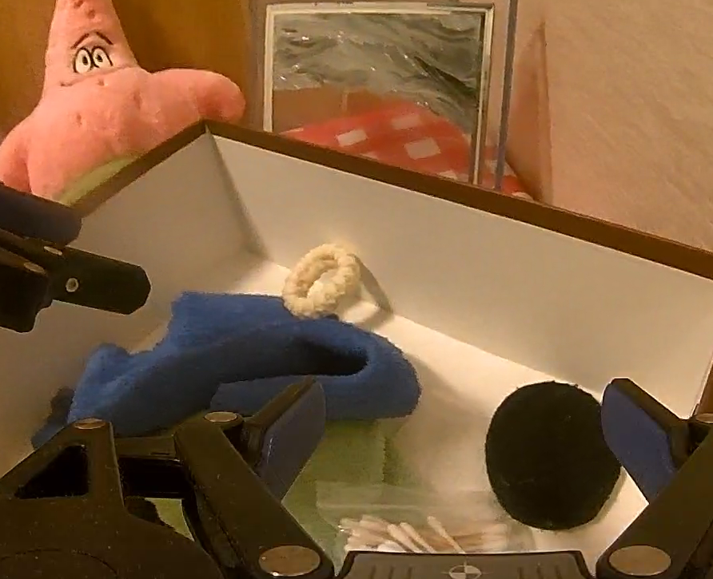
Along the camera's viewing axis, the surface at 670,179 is 10.7 inches out.
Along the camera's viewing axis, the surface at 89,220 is 13.7 inches out.
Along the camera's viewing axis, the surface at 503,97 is 15.0 inches out.
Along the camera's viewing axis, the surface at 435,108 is 16.0 inches out.
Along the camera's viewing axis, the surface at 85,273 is 7.6 inches out.
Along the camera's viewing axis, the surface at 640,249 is 9.0 inches out.
